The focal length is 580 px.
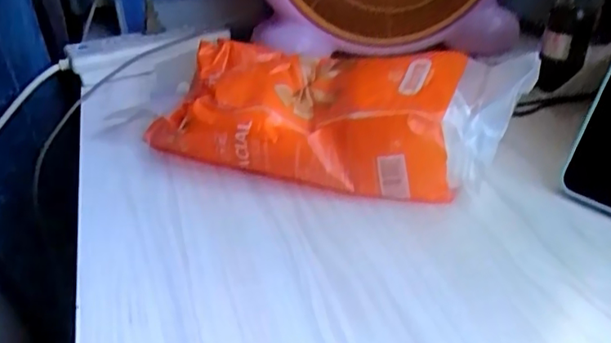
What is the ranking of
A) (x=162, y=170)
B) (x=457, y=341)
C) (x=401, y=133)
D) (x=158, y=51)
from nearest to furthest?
(x=457, y=341), (x=401, y=133), (x=162, y=170), (x=158, y=51)

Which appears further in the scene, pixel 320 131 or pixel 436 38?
pixel 436 38

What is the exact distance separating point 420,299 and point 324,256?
73 millimetres

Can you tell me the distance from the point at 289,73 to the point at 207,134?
0.093m

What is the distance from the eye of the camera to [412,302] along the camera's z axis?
1.084 feet

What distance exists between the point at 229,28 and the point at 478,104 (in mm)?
351

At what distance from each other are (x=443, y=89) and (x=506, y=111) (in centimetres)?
5.4

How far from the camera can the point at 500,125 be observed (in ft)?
1.384

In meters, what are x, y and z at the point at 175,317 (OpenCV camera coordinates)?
(-0.077, 0.086, 0.340)

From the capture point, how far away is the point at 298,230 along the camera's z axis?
40.6 centimetres

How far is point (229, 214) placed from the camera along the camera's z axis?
433mm

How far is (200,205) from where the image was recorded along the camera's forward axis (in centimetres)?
45.1

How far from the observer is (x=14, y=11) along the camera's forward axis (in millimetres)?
697

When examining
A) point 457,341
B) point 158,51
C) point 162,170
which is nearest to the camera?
point 457,341

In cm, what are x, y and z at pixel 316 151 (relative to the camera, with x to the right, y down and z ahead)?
(0.8, -1.5, 43.5)

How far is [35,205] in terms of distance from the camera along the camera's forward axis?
82.1 centimetres

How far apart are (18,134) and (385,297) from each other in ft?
1.923

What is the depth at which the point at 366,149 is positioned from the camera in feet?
1.399

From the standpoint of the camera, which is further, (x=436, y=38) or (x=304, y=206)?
(x=436, y=38)

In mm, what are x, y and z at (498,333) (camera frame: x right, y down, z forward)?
(106, 89, 316)

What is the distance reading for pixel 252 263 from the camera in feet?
1.253

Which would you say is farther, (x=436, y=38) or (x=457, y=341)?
(x=436, y=38)

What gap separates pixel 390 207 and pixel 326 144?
0.068m
